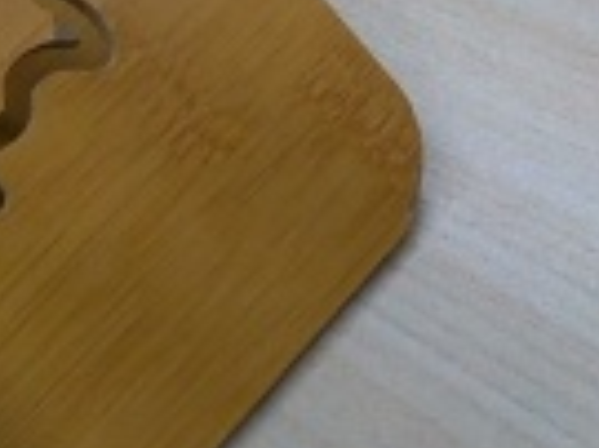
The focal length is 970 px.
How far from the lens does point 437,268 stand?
0.388 ft

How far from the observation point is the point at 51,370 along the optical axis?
9.3 cm

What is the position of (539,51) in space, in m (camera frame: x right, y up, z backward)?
(0.032, 0.023, -0.133)

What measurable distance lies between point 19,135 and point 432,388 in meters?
0.053

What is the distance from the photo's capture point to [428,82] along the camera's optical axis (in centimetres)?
13.3

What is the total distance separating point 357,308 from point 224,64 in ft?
0.115

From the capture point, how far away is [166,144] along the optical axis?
9.8 centimetres

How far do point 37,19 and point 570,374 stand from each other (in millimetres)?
69

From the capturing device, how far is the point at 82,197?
0.315ft

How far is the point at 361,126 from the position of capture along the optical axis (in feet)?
0.340

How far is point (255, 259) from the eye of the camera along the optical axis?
0.346 feet

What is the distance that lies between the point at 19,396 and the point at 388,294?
0.152 ft

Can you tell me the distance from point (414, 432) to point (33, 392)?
43mm

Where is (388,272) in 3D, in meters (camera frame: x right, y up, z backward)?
(0.011, -0.006, -0.119)

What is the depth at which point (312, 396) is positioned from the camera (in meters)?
0.112

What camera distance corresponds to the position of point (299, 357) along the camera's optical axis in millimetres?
115

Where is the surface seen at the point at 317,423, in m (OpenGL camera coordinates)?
(0.002, -0.023, -0.111)
